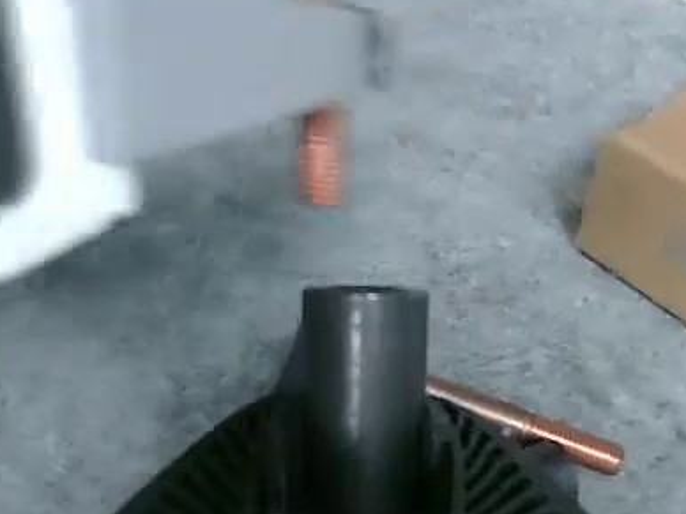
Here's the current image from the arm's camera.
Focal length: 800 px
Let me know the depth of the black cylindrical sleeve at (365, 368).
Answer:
Close to 115 millimetres.
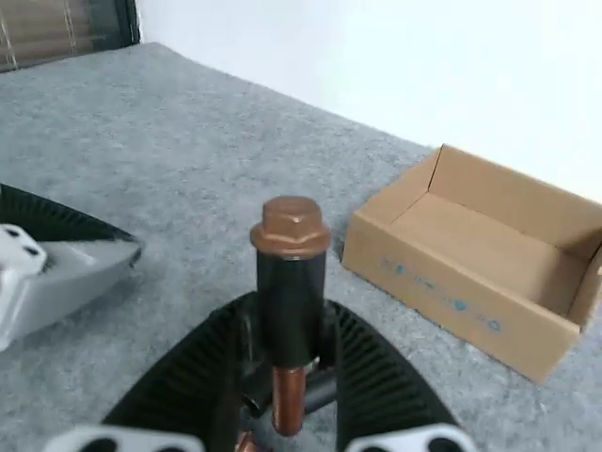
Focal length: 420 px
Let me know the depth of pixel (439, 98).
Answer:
Close to 459 millimetres.
